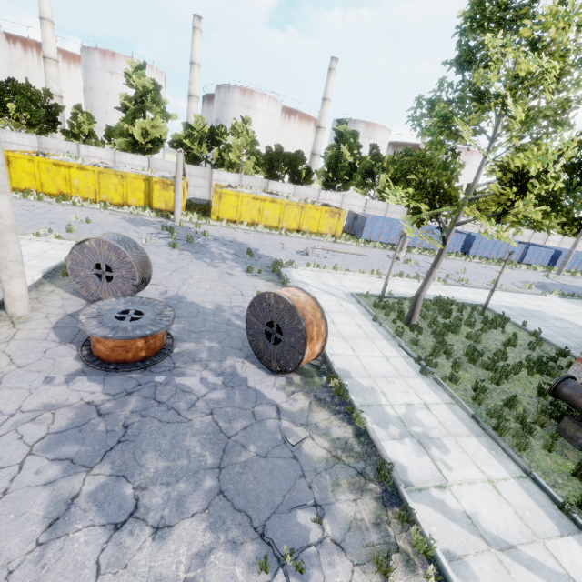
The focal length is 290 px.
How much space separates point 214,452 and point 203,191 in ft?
94.8

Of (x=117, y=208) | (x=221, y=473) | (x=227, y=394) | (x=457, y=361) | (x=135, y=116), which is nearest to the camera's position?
(x=221, y=473)

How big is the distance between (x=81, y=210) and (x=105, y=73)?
4380 centimetres

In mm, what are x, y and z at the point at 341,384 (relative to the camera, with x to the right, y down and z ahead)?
(1228, 2267, 7078)

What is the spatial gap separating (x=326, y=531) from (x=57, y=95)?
66.5m

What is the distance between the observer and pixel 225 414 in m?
5.94

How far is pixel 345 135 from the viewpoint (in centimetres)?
3334

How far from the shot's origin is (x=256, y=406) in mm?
6277

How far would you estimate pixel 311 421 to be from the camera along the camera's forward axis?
6.18 metres

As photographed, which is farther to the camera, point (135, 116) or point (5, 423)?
point (135, 116)

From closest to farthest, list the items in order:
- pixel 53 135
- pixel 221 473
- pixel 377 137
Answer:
1. pixel 221 473
2. pixel 53 135
3. pixel 377 137

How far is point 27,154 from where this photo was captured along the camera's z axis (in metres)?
20.7

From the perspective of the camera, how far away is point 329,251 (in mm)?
21484

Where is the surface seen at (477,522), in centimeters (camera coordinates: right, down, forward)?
(311, 385, 484)

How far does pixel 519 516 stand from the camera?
16.7 ft

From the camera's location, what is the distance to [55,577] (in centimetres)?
334

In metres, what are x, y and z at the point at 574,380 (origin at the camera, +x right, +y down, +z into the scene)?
(7.12, 2.25, 7.32)

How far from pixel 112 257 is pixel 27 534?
6466mm

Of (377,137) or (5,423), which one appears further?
(377,137)

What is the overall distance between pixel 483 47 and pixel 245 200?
18089mm

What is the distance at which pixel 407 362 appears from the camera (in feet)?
30.0

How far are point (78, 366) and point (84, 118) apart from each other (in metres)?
40.1

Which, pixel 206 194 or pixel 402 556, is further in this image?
pixel 206 194
